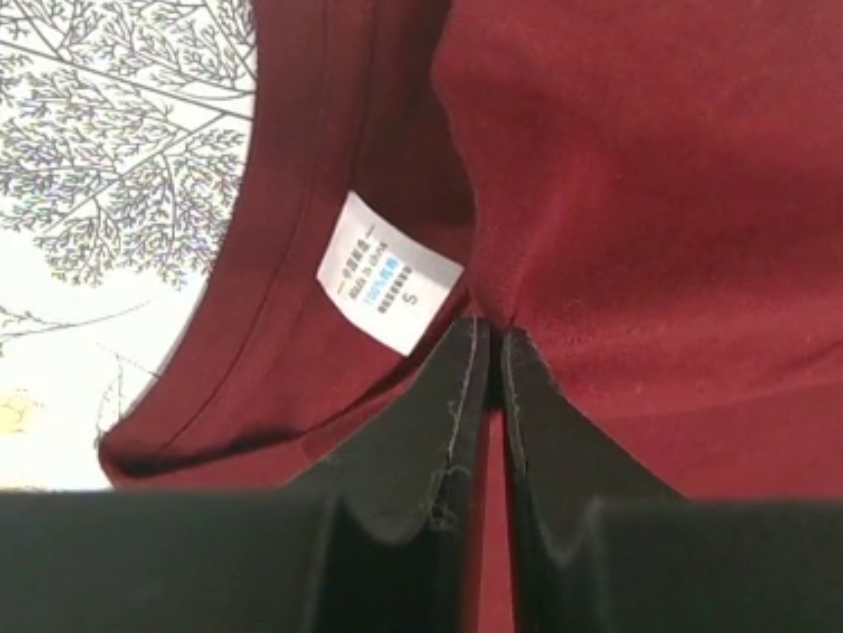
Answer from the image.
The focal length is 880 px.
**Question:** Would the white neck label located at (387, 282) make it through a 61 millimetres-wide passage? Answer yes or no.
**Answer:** Yes

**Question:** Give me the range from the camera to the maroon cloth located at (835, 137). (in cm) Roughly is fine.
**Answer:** 24

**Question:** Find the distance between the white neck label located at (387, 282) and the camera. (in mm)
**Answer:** 216

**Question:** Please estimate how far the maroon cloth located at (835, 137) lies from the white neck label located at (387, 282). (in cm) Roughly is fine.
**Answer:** 13

